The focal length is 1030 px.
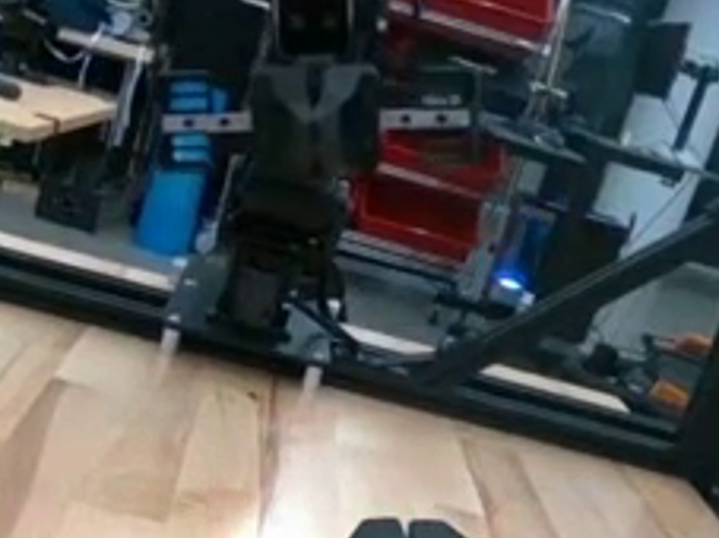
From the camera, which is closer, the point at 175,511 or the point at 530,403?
the point at 175,511

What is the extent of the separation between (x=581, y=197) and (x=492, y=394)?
3461 millimetres

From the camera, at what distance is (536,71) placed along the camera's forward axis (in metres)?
4.67

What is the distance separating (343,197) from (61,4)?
14.552ft

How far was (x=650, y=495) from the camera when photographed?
73.7 cm

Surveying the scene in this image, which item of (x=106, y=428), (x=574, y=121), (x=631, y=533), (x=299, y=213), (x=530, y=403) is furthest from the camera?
(x=574, y=121)

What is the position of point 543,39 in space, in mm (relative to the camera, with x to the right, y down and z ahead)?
(800, -993, 4701)

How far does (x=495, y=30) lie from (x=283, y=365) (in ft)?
13.58

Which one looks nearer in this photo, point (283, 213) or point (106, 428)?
point (106, 428)

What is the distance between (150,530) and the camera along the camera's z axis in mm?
480

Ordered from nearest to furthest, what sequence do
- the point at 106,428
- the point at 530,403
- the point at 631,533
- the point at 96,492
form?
the point at 96,492, the point at 106,428, the point at 631,533, the point at 530,403

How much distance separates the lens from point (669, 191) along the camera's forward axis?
4257 mm

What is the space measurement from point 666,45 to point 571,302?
3.67 meters

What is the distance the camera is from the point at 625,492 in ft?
2.39

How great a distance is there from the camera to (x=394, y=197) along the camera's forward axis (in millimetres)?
4575

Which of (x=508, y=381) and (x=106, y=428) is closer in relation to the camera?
(x=106, y=428)

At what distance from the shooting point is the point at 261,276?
2.455 feet

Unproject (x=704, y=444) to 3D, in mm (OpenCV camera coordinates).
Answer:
(265, 136, 790)

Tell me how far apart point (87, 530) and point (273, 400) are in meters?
0.25

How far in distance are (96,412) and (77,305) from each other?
6.78 inches

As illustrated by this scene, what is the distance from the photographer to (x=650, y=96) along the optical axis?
13.611 feet

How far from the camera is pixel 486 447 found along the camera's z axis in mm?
733

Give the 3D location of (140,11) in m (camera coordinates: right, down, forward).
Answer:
(-0.994, -1.152, 4.764)
